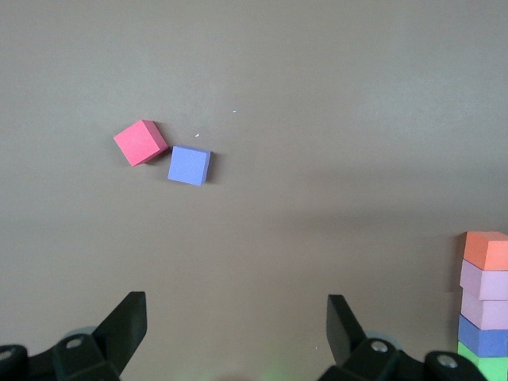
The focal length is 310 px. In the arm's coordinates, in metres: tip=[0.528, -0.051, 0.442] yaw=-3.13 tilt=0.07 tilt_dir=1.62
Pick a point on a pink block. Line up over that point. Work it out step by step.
Pink block: at (140, 142)
Going straight down, the gripper lands at: (250, 190)
Offset right in the image ≈ -0.190 m
Offset up in the image ≈ 0.097 m
Image right, in the arm's axes = (cos(yaw), sin(yaw)) = (cos(-3.13), sin(-3.13)) = (-1.000, -0.012)
Image up, in the arm's axes = (-sin(yaw), cos(yaw)) = (0.012, -1.000)
Move = offset right · image right + offset up · image up = -0.190 · (-1.000, -0.012) + 0.097 · (0.012, -1.000) = (0.191, -0.095) m
Target = tip + move = (0.528, -0.051) + (0.191, -0.095) = (0.719, -0.146) m
Distance to move = √(0.191² + (-0.095)²) = 0.213 m
Already lined up (within 0.02 m)? 0.213 ≥ 0.02, so no
